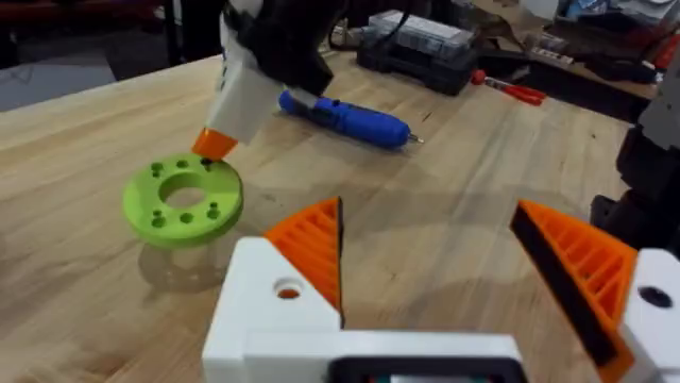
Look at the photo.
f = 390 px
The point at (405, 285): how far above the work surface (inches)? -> about 0.0 inches
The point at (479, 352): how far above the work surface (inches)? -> about 8.2 inches
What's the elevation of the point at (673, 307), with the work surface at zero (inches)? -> about 8.4 inches
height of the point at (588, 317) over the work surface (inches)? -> about 7.8 inches
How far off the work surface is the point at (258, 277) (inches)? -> about 7.4 inches
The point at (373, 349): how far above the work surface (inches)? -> about 8.0 inches
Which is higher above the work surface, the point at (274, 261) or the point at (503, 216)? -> the point at (274, 261)
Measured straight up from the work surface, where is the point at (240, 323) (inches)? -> about 7.5 inches
